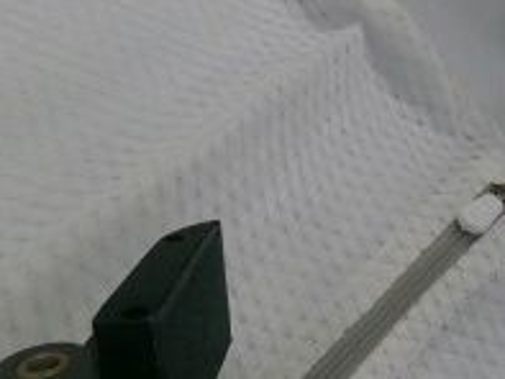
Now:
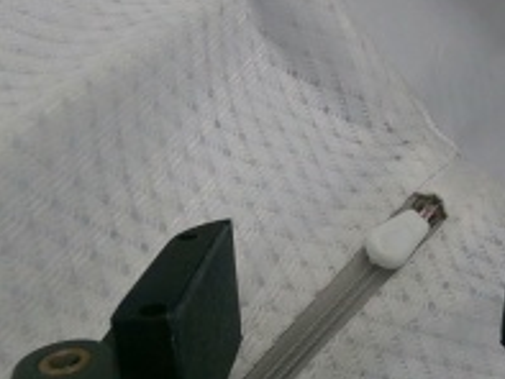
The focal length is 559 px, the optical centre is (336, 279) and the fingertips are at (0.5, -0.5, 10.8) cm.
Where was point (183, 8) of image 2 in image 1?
[317, 49]
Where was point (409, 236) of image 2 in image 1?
[490, 211]
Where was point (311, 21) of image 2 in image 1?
[411, 57]
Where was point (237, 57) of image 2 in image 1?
[356, 84]
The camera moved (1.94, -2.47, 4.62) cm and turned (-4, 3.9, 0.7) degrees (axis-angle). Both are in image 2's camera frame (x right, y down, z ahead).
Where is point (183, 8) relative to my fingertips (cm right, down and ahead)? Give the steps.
Same point in image 1: (317, 49)
Lens distortion: small
Without the rotation = (317, 49) rotated by (4, -3.9, -0.7) degrees = (274, 1)
Parallax in x = 274 - 183 = 91 px
Pixels from centre = 274 - 336 = -62 px
Depth = (focal length × move right - pixels from centre × move ahead) / parallax = (559 × 1.94 - (-62) × 4.62) / 91 = (1084.46 - (-286.44)) / 91 = 1370.9 / 91 = 15.1 cm
Right of the camera = (x - centre x) × depth / focal length = (183 - 336) × 15.1 / 559 = -4.1 cm
Down from the camera = (y - centre y) × depth / focal length = (8 - 279) × 15.1 / 559 = -7.3 cm
Offset = (right, down, depth) - fingertips = (-4.1, -7.3, 15.1) - (0.5, -0.5, 10.8) = (-4.6, -6.8, 4.3) cm
Between the fingers? no
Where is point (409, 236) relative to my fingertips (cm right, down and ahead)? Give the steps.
Same point in image 1: (490, 211)
Lens distortion: small
Without the rotation = (490, 211) rotated by (4, -3.9, -0.7) degrees = (450, 171)
Parallax in y = 171 - 236 = -65 px
Pixels from centre = 171 - 279 = -108 px
Depth = (focal length × move down - pixels from centre × move ahead) / parallax = (559 × (-2.47) - (-108) × 4.62) / (-65) = (-1380.73 - (-498.96)) / (-65) = -881.77 / (-65) = 13.6 cm
Right of the camera = (x - centre x) × depth / focal length = (409 - 336) × 13.6 / 559 = 1.8 cm
Down from the camera = (y - centre y) × depth / focal length = (236 - 279) × 13.6 / 559 = -1.0 cm
Offset = (right, down, depth) - fingertips = (1.8, -1.0, 13.6) - (0.5, -0.5, 10.8) = (1.3, -0.5, 2.8) cm
Between the fingers? no
